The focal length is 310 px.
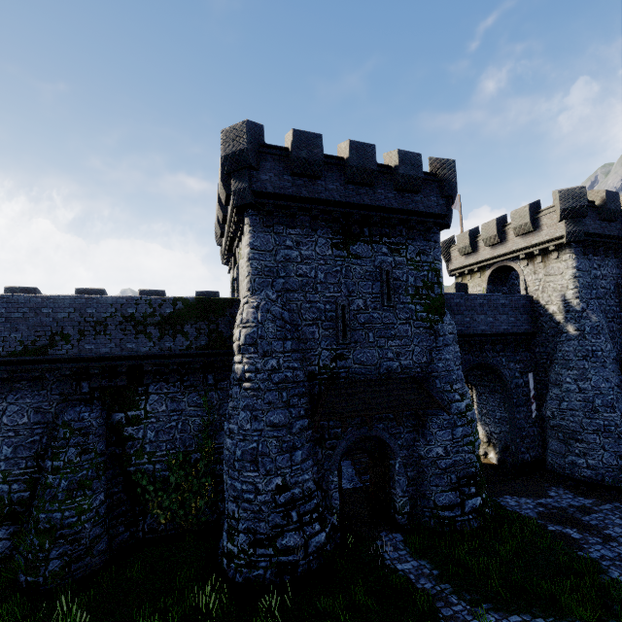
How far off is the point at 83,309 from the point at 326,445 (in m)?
11.6

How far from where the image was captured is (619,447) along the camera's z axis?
1716 centimetres

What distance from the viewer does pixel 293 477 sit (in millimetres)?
11383

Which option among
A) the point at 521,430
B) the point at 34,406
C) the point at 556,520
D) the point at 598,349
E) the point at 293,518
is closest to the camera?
the point at 293,518

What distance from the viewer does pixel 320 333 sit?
13336 millimetres

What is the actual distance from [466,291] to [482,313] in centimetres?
572

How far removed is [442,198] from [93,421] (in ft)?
61.1

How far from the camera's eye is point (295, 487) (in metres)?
11.4

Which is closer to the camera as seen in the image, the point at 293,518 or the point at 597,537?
the point at 293,518

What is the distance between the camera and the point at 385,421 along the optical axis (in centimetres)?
1388

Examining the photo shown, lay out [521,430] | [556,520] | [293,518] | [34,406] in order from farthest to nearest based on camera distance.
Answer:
[521,430], [556,520], [34,406], [293,518]

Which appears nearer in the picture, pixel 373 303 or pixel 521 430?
pixel 373 303

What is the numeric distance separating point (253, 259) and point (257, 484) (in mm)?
8433

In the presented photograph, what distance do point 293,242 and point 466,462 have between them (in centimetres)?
1256

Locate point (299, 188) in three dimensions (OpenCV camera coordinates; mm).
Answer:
(-475, -5222, 13211)

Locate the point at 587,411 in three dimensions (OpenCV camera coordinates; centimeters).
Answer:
(1593, 580, 1792)

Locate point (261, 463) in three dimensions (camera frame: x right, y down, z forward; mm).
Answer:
(-1741, 5395, 11031)

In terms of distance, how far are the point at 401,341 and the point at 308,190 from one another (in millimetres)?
7992

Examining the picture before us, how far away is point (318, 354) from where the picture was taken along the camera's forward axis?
13.2m

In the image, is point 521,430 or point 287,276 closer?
point 287,276

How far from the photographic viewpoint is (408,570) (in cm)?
1099

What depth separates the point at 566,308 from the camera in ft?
64.3

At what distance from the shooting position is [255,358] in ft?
38.7
